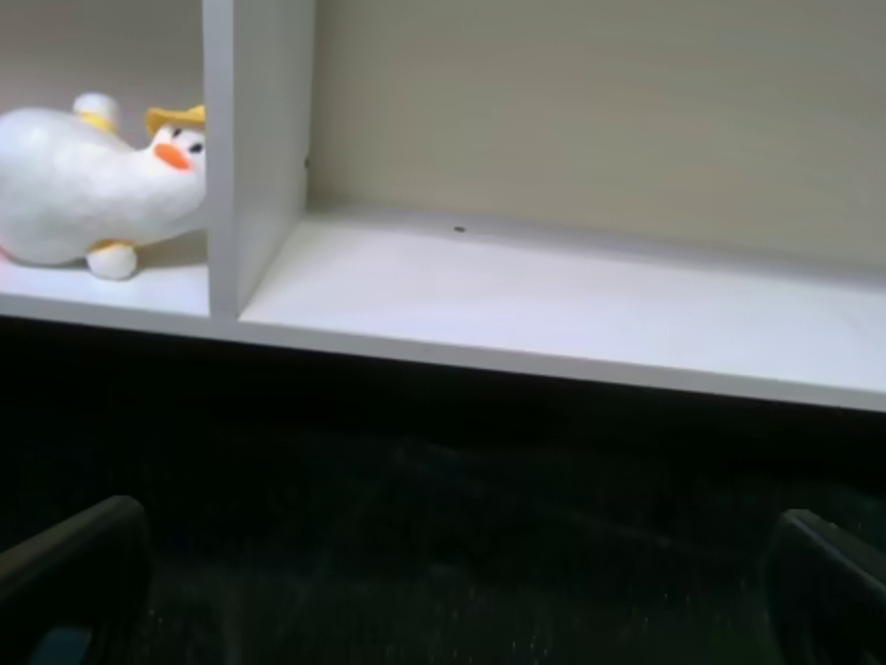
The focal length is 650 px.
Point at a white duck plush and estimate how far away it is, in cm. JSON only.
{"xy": [77, 198], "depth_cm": 29.5}
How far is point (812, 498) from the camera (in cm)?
37.4
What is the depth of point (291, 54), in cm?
35.0
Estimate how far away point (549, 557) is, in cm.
31.1
